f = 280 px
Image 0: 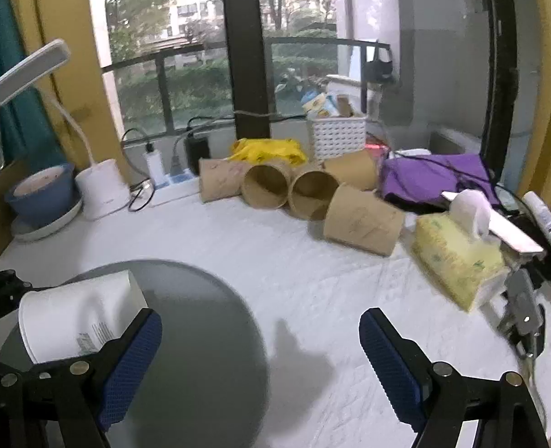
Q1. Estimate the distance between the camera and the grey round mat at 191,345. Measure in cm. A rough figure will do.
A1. Looks like 23 cm.

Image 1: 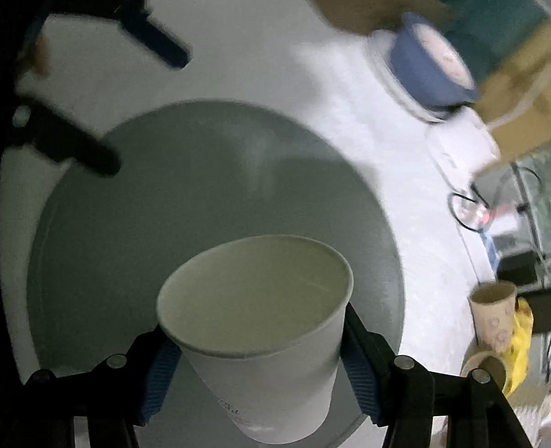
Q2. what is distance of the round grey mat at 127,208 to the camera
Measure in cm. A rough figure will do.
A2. Around 17 cm.

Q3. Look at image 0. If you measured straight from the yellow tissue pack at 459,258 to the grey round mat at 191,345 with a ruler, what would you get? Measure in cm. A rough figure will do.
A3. It's about 27 cm.

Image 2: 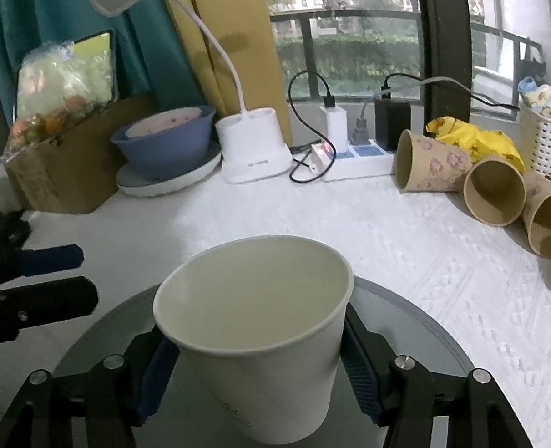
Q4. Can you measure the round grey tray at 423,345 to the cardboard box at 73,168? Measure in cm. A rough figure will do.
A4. My estimate is 45 cm.

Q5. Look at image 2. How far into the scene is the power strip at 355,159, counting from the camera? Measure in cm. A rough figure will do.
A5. 34 cm or so.

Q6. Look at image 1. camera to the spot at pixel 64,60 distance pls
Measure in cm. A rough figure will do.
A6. Depth: 17 cm.

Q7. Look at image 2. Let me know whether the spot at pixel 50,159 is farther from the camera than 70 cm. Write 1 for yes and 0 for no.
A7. 0

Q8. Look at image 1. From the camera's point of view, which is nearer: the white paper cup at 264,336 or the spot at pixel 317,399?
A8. The white paper cup at 264,336 is nearer.

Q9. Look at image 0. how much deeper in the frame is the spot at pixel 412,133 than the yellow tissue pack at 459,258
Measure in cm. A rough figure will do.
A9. Just about 49 cm.

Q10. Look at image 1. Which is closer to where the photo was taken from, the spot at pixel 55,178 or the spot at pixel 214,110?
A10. Looks like the spot at pixel 55,178.

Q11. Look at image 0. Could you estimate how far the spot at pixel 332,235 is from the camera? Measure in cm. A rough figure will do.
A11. 32 cm.

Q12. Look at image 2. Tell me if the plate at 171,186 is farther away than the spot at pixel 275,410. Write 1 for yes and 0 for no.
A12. 1

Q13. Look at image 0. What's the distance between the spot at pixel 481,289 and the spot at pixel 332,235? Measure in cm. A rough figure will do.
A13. Roughly 18 cm.

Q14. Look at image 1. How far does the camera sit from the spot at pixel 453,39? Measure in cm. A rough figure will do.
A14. Depth: 34 cm.

